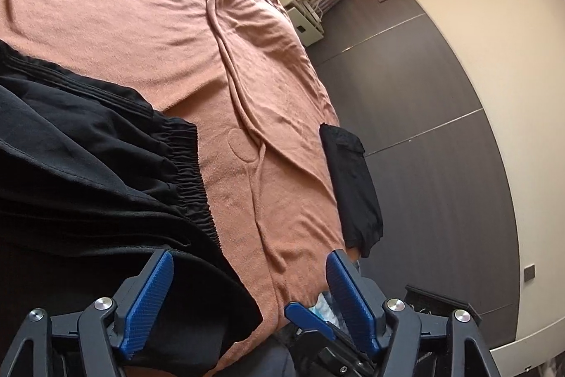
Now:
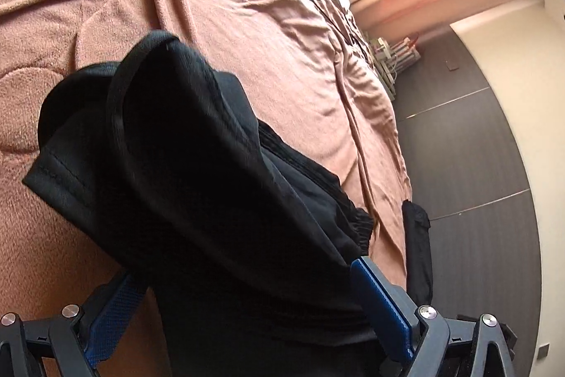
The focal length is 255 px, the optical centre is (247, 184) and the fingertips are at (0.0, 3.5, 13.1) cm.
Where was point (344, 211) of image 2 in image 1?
[136, 122]
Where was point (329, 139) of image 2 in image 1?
[175, 65]
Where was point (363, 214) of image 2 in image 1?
[177, 122]
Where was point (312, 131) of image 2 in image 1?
[146, 61]
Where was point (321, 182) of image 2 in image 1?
[104, 96]
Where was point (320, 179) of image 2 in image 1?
[103, 94]
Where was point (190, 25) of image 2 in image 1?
[12, 9]
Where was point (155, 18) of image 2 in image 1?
out of view
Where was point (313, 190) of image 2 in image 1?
[75, 103]
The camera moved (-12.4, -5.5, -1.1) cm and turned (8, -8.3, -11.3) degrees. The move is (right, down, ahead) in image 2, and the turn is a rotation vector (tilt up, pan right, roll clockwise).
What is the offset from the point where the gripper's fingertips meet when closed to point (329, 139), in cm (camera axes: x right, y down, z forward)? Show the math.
Same point in image 1: (175, 65)
Lens distortion: too large to triangulate
Depth by eye ~ 31.2 cm
Right of the camera ~ 10.5 cm
Down from the camera ~ -5.8 cm
Offset = (right, down, depth) - fingertips = (10.5, -5.8, 31.2) - (0.0, 3.5, 13.1) = (10.5, -9.3, 18.1) cm
Between the fingers? no
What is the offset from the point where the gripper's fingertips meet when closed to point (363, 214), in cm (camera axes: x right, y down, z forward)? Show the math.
Same point in image 1: (177, 122)
Lens distortion: too large to triangulate
Depth by eye ~ 21.0 cm
Right of the camera ~ 10.4 cm
Down from the camera ~ 2.7 cm
Offset = (right, down, depth) - fingertips = (10.4, 2.7, 21.0) - (0.0, 3.5, 13.1) = (10.4, -0.8, 7.9) cm
Between the fingers? no
